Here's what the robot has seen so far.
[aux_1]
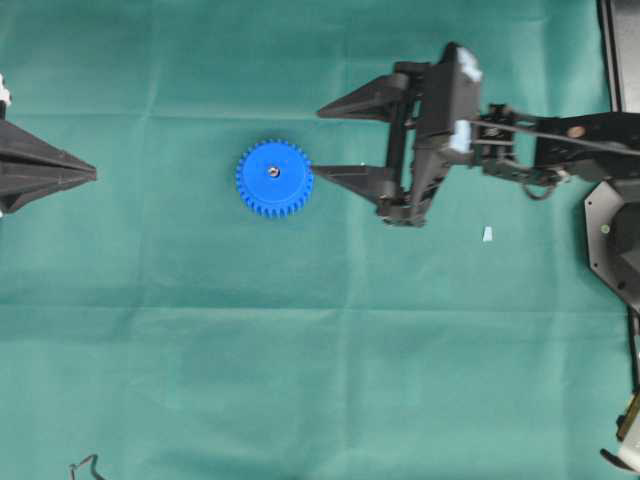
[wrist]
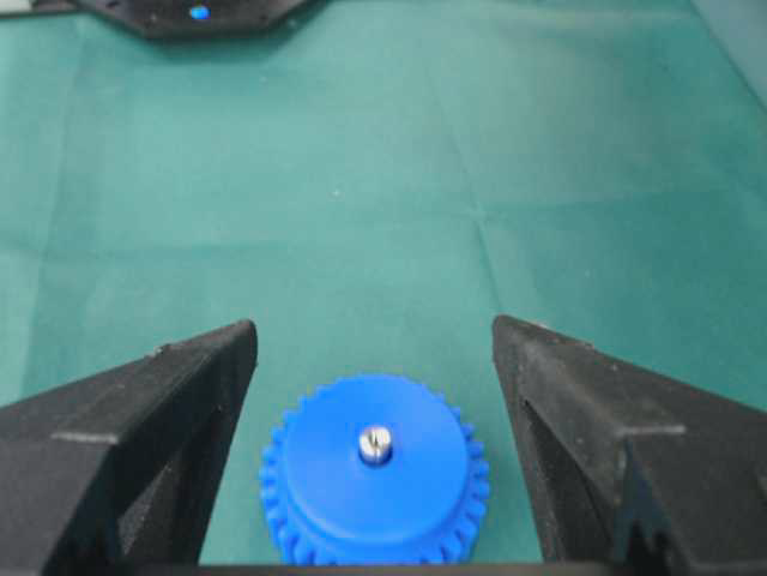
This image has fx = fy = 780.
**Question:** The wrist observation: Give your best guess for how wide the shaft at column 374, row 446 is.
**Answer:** Best guess: 12 millimetres.

